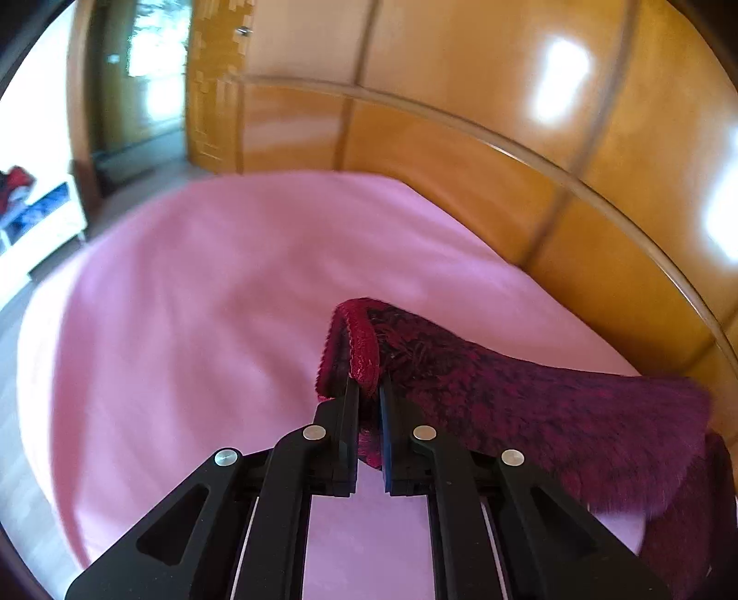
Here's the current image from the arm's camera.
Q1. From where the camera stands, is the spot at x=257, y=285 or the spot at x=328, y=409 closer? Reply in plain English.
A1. The spot at x=328, y=409 is nearer.

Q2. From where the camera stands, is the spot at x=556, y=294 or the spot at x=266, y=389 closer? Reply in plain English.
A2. The spot at x=266, y=389 is nearer.

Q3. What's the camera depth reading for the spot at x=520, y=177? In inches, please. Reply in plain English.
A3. About 13.5 inches from the camera.

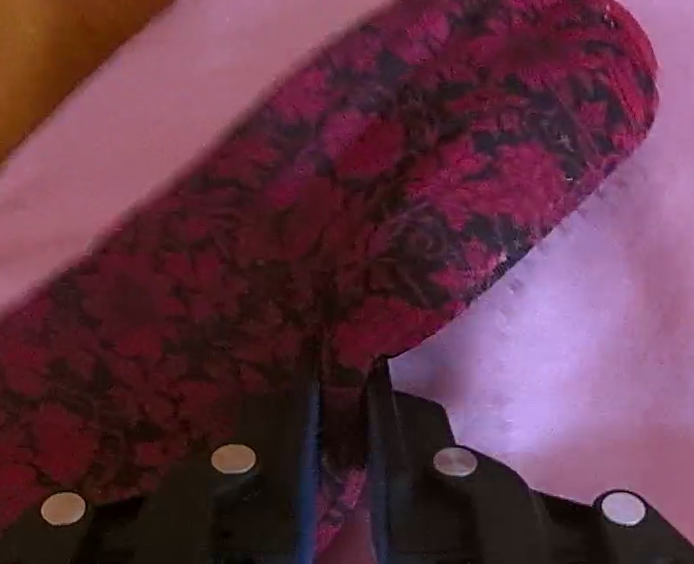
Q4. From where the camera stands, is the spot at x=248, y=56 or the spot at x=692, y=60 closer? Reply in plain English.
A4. The spot at x=692, y=60 is nearer.

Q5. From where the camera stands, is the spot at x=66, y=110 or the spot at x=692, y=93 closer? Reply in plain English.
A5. The spot at x=692, y=93 is nearer.

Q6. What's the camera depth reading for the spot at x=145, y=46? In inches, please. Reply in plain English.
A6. About 9.9 inches from the camera.

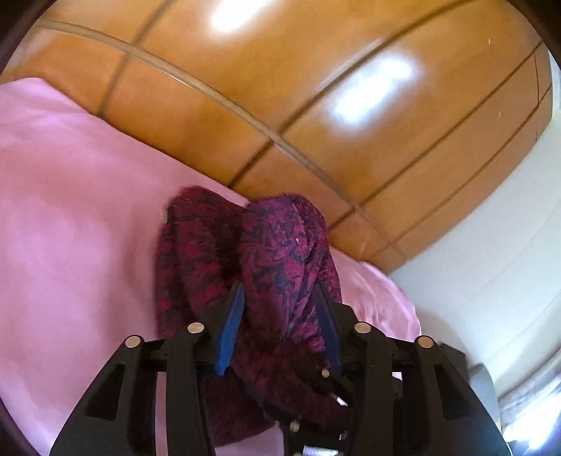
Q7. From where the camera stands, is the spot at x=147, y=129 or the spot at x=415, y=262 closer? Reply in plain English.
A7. The spot at x=147, y=129 is nearer.

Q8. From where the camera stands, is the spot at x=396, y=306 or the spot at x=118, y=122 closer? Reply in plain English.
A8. The spot at x=118, y=122 is nearer.

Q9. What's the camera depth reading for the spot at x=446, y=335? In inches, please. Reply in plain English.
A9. About 35.0 inches from the camera.

